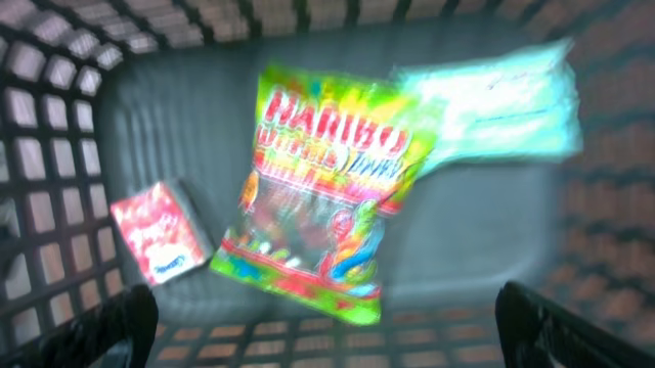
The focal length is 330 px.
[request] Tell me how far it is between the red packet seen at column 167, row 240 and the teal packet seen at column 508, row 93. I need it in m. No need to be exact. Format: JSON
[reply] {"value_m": 0.28}
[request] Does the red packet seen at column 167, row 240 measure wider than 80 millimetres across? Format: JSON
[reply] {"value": false}
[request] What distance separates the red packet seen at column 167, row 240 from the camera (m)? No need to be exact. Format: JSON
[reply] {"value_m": 0.25}
